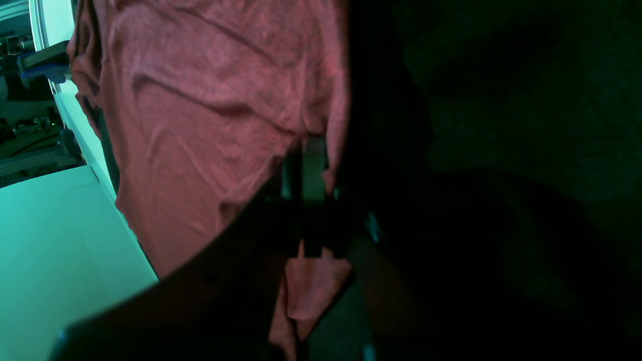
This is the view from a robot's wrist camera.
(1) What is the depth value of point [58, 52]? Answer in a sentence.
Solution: From the lens, point [58, 52] is about 36.3 centimeters away.
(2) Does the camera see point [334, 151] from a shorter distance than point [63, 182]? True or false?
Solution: True
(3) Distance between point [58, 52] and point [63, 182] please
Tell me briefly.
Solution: Straight-line distance, point [58, 52] to point [63, 182]: 70.6 centimeters.
